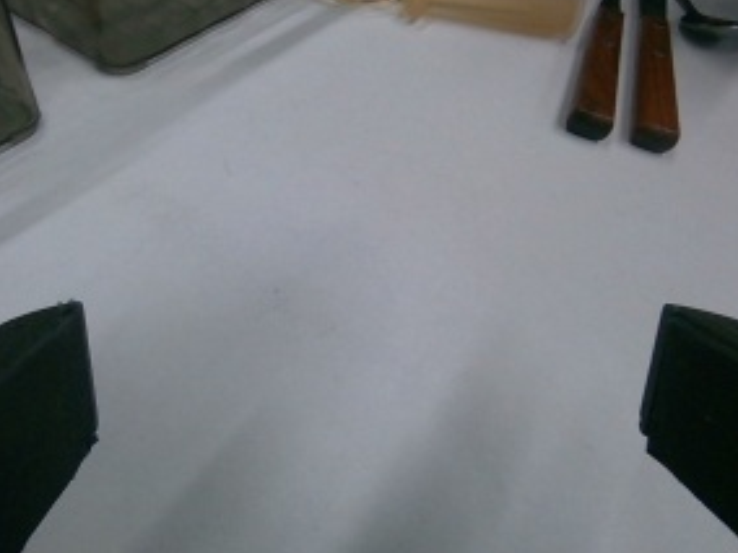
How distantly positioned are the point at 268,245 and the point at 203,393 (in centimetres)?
5.0

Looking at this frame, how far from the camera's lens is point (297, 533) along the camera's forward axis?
119mm

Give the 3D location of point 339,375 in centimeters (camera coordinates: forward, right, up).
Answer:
(14.4, -0.8, -2.5)

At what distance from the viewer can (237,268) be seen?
0.16 m

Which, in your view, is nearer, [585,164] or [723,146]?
[585,164]

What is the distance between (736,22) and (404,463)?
282mm

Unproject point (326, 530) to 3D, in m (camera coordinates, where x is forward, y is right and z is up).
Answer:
(0.120, -0.009, -0.055)

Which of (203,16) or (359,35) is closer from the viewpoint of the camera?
(203,16)

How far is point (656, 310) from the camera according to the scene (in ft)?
0.59

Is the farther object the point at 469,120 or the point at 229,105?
the point at 469,120

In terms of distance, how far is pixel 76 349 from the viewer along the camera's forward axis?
0.248ft

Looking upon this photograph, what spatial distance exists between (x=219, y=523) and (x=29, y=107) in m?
0.14

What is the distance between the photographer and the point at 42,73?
19.2 centimetres

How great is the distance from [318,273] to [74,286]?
6.6cm

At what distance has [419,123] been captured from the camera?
0.21 m

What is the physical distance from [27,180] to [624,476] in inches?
7.25

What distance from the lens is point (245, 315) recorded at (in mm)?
149

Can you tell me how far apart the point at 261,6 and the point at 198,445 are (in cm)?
19.5

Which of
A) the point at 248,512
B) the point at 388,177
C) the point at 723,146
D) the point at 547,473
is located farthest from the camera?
the point at 723,146

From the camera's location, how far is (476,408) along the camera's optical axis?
0.15m

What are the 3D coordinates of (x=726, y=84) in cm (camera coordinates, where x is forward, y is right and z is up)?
(27.4, 16.3, 8.8)

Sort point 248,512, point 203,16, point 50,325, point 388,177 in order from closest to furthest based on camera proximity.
point 50,325 < point 248,512 < point 388,177 < point 203,16

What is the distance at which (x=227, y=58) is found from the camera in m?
0.22
